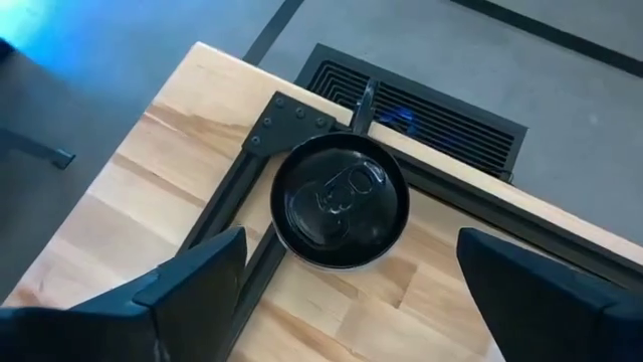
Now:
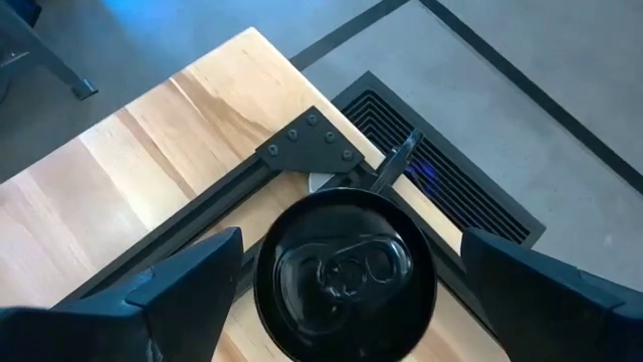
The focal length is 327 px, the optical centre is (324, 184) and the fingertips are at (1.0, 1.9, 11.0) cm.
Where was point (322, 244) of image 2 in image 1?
[314, 182]
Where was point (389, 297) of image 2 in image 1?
[374, 200]
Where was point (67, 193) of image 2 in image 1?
[98, 241]
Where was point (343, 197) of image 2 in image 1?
[319, 145]
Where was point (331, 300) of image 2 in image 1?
[334, 217]
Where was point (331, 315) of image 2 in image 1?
[338, 226]
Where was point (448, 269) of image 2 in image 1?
[437, 185]
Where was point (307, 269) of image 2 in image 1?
[311, 205]
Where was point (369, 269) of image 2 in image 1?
[354, 187]
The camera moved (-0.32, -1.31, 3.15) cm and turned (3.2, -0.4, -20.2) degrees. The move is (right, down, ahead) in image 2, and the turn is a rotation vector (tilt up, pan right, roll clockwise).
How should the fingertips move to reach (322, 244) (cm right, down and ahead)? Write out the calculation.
Match in image 1: (314, 182)
Lens distortion: small
Without the rotation = (314, 182) rotated by (-3.2, 0.4, 20.2) degrees = (314, 197)
Parallax in y = 197 - 244 = -47 px
Pixels from centre = 197 - 184 = 13 px
Depth = (focal length * move down - pixels from centre * move ahead) / parallax = (327 * (-1.31) - 13 * 3.15) / (-47) = (-428.37 - 40.95) / (-47) = -469.32 / (-47) = 10.0 cm
Right of the camera = (x - centre x) * depth / focal length = (322 - 324) * 10.0 / 327 = -0.1 cm
Down from the camera = (y - centre y) * depth / focal length = (244 - 184) * 10.0 / 327 = 1.8 cm
Offset = (right, down, depth) - fingertips = (-0.1, 1.8, 10.0) - (1.0, 1.9, 11.0) = (-1.1, -0.1, -1.0) cm
Between the fingers? yes
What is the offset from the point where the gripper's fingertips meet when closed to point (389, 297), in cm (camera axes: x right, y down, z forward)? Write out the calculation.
Match in image 1: (374, 200)
Lens distortion: small
Without the rotation = (374, 200) rotated by (-3.2, 0.4, 20.2) degrees = (365, 235)
Parallax in y = 235 - 297 = -62 px
Pixels from centre = 235 - 184 = 51 px
Depth = (focal length * move down - pixels from centre * move ahead) / parallax = (327 * (-1.31) - 51 * 3.15) / (-62) = (-428.37 - 160.65) / (-62) = -589.02 / (-62) = 9.5 cm
Right of the camera = (x - centre x) * depth / focal length = (389 - 324) * 9.5 / 327 = 1.9 cm
Down from the camera = (y - centre y) * depth / focal length = (297 - 184) * 9.5 / 327 = 3.3 cm
Offset = (right, down, depth) - fingertips = (1.9, 3.3, 9.5) - (1.0, 1.9, 11.0) = (0.9, 1.4, -1.5) cm
Between the fingers? yes
